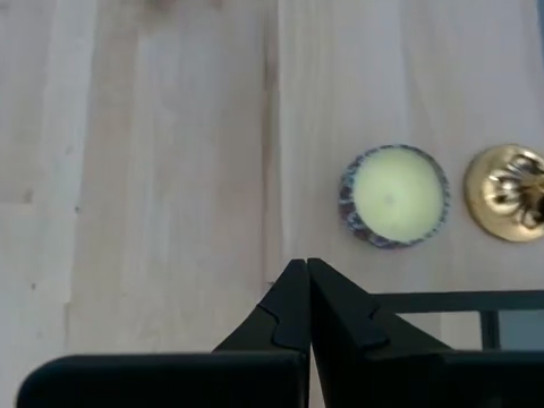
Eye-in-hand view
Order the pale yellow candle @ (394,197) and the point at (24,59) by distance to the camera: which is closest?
The pale yellow candle @ (394,197) is closest.
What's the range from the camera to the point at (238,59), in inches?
It's roughly 16.1 inches from the lens.
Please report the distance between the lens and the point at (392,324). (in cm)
Close to 6.6 centimeters.
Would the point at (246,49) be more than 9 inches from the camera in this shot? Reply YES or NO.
YES
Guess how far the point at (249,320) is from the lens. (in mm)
Maybe 69 millimeters.
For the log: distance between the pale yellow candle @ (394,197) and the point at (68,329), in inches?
That's roughly 12.9 inches.
